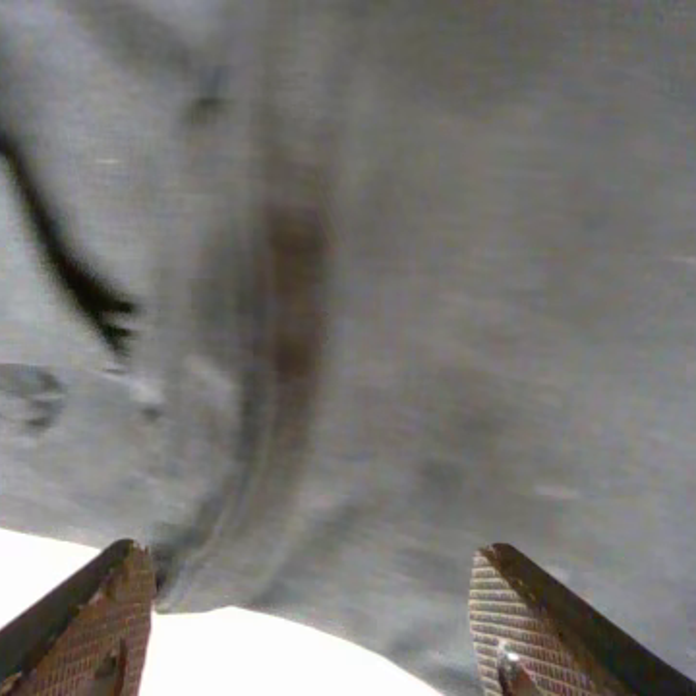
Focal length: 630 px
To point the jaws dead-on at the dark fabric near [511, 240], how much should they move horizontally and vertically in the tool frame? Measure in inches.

right: 1.8 in; up: 1.3 in

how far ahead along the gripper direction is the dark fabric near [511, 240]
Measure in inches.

2.6 in

